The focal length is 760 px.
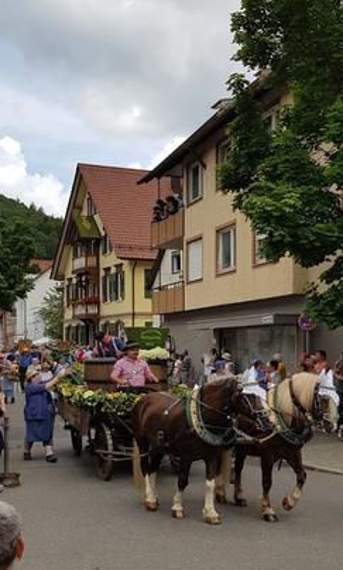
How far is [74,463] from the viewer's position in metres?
13.8

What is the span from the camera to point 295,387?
29.9ft

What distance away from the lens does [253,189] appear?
638 inches

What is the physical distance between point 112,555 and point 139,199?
43.3 m

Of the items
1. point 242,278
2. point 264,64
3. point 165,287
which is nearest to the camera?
point 264,64

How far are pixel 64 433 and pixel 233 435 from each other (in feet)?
35.3

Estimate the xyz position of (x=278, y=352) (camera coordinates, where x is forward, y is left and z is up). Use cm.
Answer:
(2518, -357, -223)

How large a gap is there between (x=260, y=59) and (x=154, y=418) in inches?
387

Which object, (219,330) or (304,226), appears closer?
(304,226)

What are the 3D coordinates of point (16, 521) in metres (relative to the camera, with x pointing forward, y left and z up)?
(2.78, 0.57, -0.87)

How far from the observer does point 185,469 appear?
9.26 metres

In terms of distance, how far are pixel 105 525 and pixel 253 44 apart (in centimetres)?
1134

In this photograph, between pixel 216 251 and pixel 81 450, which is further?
pixel 216 251

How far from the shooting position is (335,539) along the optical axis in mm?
7852

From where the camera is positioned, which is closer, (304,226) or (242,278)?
(304,226)

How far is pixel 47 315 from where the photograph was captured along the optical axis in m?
66.3

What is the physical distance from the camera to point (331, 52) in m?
15.8

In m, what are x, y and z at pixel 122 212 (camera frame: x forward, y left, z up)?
(48.76, 3.09, 4.53)

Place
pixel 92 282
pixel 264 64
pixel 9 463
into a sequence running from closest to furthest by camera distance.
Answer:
pixel 9 463 < pixel 264 64 < pixel 92 282

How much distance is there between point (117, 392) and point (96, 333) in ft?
133

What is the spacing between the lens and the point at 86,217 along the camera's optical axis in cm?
5133

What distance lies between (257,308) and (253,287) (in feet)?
3.30

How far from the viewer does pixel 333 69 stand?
53.4ft
